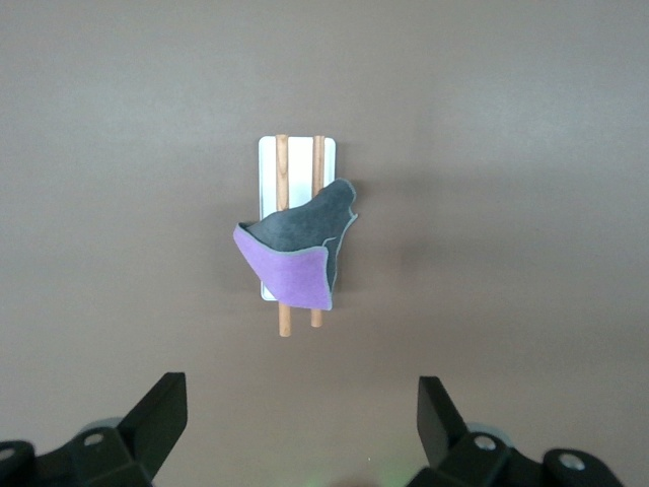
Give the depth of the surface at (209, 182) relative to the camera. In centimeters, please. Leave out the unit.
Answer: 55.5
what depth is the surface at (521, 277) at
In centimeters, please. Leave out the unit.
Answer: 62.0
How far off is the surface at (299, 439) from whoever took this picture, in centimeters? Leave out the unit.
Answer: 66.5
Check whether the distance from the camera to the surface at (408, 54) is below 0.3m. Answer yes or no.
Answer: no
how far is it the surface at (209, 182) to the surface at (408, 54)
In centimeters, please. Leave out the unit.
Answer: 32.5
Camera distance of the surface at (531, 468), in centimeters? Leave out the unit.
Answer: 10.1
